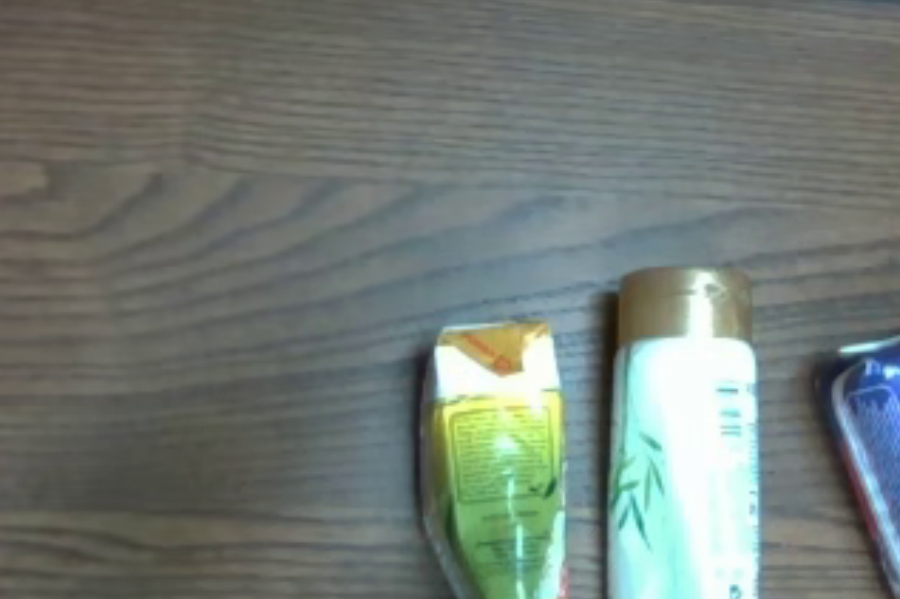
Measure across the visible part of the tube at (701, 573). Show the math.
Physical size ≈ 5.2 cm
Edges: (608, 573), (756, 573)
Size in pixels = 756 − 608 = 148 px
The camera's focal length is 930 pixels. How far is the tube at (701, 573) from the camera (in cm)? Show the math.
Depth = focal length × physical size ÷ size in pixels = 930 × 5.2 ÷ 148 = 32.7 cm
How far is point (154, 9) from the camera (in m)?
0.34
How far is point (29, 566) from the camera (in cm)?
31.9
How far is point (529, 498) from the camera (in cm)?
29.0
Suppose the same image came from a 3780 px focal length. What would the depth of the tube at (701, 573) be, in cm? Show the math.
Depth = focal length × physical size ÷ size in pixels = 3780 × 5.2 ÷ 148 = 132.8 cm
